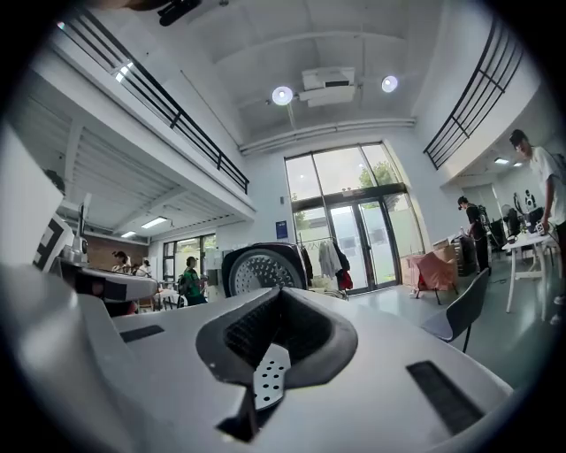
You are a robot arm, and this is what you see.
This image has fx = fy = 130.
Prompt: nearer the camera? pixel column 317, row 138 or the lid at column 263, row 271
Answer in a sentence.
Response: Comparing how far pixel column 317, row 138 and the lid at column 263, row 271 are from the camera, the nearer is the lid at column 263, row 271.

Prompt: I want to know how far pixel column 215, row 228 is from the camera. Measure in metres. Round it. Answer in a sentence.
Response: Measured from the camera, pixel column 215, row 228 is 4.0 m away.

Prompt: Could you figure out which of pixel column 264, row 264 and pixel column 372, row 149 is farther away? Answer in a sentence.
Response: Given pixel column 264, row 264 and pixel column 372, row 149, the farther one from the lens is pixel column 372, row 149.

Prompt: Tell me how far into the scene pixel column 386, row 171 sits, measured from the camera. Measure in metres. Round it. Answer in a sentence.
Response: The camera depth at pixel column 386, row 171 is 3.4 m.

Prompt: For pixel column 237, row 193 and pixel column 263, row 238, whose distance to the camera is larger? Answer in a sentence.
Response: Checking pixel column 237, row 193 against pixel column 263, row 238, the farther from the camera turns out to be pixel column 263, row 238.

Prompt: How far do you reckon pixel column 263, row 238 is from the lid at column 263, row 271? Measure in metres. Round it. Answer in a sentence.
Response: Pixel column 263, row 238 and the lid at column 263, row 271 are 3.2 m apart.

